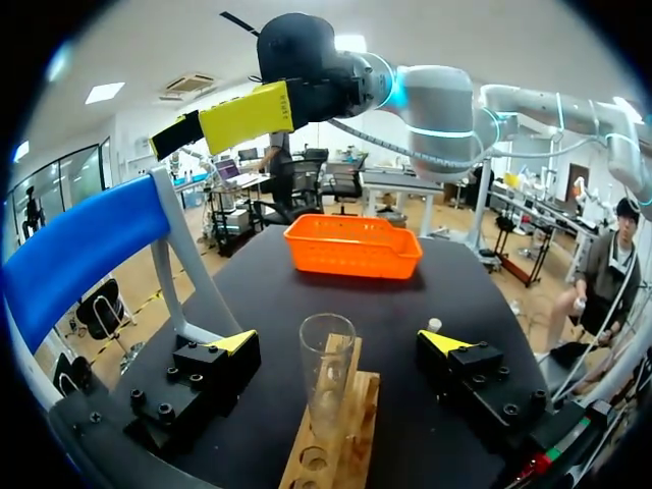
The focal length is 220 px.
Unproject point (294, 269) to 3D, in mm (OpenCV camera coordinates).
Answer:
(-95, 34, 492)

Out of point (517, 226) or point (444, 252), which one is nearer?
point (444, 252)

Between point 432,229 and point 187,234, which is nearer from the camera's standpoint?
point 187,234

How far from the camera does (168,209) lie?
17.0 cm

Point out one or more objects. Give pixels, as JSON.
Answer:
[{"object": "clear test tube", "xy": [326, 368]}]

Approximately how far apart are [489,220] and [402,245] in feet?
13.734

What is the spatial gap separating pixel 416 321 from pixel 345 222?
309mm

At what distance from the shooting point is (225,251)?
7.070 feet

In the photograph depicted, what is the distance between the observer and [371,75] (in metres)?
0.178

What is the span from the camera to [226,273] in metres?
0.470

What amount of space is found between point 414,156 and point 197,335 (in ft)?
1.381

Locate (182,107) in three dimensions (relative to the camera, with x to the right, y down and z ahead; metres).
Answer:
(-3.413, -3.283, 3.025)

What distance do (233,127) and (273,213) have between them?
5.948ft

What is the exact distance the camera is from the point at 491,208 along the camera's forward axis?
13.381 feet

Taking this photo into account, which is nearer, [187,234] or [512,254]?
[187,234]

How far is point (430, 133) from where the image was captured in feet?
0.756

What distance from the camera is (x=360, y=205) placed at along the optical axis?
11.760ft

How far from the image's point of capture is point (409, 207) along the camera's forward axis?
368.3 cm
